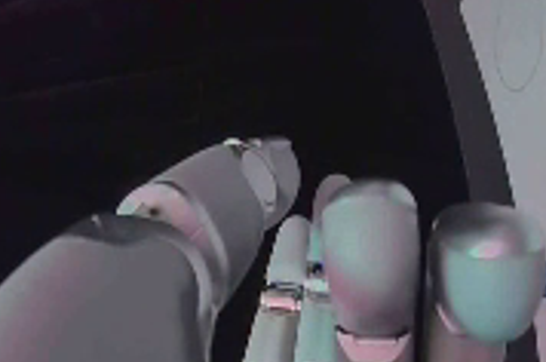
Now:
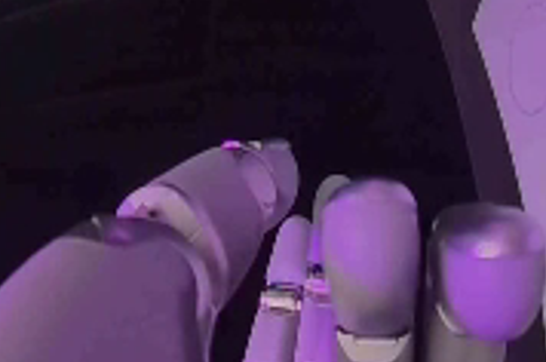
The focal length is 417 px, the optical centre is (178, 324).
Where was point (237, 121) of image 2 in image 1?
[230, 110]
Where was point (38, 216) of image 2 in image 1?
[31, 205]
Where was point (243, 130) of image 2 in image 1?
[240, 124]
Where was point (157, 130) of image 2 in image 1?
[150, 118]
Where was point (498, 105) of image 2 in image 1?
[485, 85]
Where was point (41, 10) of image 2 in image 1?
[33, 1]
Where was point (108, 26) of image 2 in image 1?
[100, 15]
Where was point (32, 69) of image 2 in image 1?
[24, 59]
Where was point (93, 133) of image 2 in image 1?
[86, 122]
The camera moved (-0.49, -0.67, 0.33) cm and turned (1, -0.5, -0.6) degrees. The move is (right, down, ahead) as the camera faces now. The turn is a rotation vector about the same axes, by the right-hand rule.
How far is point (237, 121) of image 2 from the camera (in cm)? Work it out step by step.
Same point in image 1: (230, 110)
Lens distortion: too large to triangulate
Depth: about 75.4 cm
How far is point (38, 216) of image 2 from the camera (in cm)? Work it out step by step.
Same point in image 1: (31, 205)
Lens distortion: too large to triangulate
Depth: about 81.6 cm
